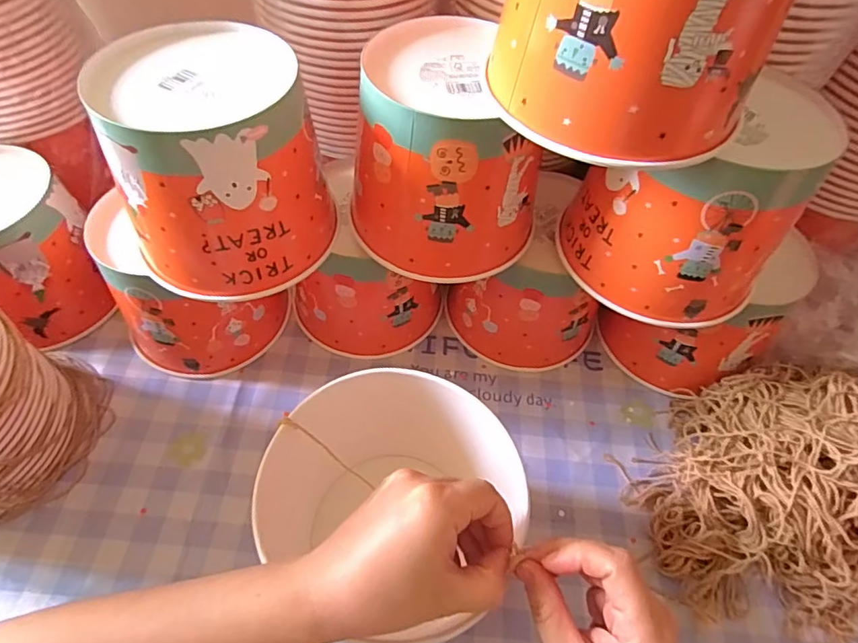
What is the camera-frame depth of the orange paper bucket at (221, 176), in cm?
36.6
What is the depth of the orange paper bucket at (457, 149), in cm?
38.7
